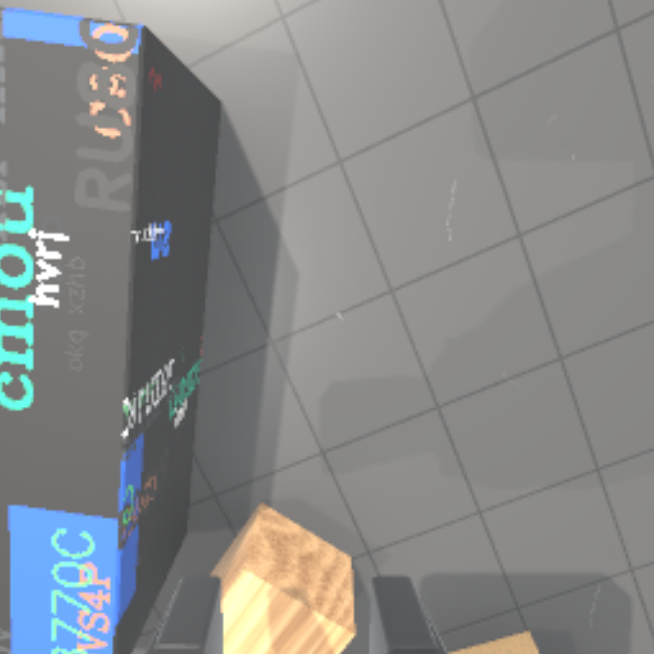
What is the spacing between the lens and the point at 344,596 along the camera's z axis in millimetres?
214

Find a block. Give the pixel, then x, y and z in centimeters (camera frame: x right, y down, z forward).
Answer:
(270, 639), at (-1.8, 10.3, 19.6)

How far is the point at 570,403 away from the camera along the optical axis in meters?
0.234

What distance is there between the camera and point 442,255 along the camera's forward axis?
22.6 cm

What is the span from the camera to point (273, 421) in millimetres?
236

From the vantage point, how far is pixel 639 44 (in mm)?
216

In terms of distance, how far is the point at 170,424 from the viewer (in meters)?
0.192

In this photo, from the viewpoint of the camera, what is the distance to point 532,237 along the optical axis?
0.739 ft

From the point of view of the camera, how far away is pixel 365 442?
237mm

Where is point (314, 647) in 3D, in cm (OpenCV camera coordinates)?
(-0.4, 10.5, 19.6)
